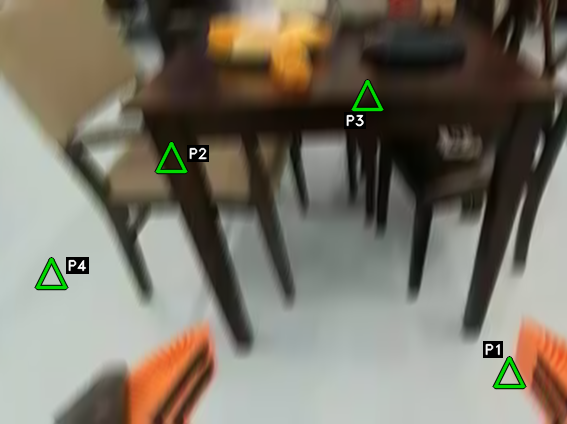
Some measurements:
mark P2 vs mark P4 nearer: mark P2
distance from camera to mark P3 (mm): 694
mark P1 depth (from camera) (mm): 941
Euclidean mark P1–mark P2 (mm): 1008
